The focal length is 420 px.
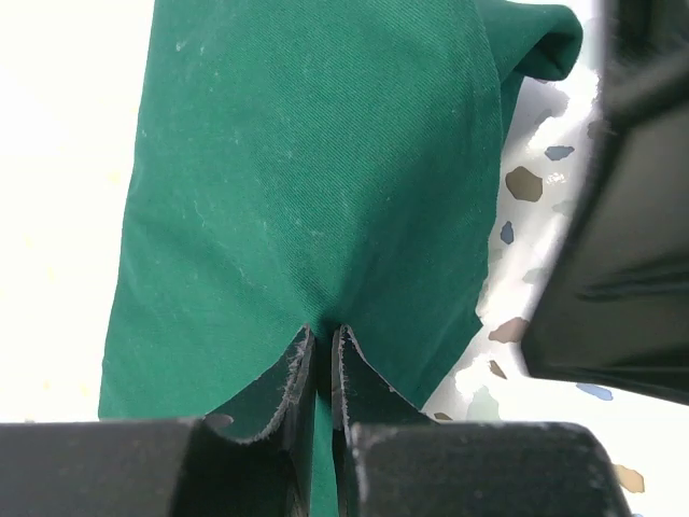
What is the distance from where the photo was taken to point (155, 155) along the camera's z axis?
189 millimetres

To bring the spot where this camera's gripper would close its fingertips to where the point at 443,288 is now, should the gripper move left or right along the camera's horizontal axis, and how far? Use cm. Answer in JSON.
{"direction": "right", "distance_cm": 4.7}

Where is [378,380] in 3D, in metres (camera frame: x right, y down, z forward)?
(0.006, 0.027, 0.095)

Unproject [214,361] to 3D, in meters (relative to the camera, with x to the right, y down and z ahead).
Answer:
(-0.062, 0.045, 0.191)

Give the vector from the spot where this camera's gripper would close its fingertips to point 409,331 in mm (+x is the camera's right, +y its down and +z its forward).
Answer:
(32, 4, 25)

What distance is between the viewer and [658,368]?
18.6 centimetres

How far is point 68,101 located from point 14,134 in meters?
0.089

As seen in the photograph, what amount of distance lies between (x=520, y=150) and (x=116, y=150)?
0.294 meters

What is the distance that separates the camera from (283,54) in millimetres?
136

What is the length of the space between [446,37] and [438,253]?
0.249 ft

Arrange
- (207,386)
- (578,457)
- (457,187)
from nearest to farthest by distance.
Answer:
(578,457)
(457,187)
(207,386)

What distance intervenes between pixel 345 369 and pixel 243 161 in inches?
3.50

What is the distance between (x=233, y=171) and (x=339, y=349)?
0.081 m

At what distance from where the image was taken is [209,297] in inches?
7.31

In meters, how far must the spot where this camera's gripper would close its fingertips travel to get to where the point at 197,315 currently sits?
0.077

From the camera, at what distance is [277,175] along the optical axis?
143mm

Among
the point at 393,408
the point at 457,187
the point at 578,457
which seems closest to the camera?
the point at 578,457

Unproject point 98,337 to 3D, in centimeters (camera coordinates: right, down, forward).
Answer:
(-22.2, 6.6, 36.5)

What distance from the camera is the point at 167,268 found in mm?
202

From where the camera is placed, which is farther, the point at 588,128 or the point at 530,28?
the point at 588,128

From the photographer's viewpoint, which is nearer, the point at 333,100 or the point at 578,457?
the point at 578,457

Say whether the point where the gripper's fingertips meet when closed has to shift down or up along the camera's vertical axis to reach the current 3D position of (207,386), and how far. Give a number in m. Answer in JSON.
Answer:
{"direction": "down", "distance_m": 0.034}

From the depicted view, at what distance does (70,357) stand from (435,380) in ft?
1.154

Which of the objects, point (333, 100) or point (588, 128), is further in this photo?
point (588, 128)

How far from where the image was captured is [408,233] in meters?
0.148

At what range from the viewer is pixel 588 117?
187 mm

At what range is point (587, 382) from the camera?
20.1cm
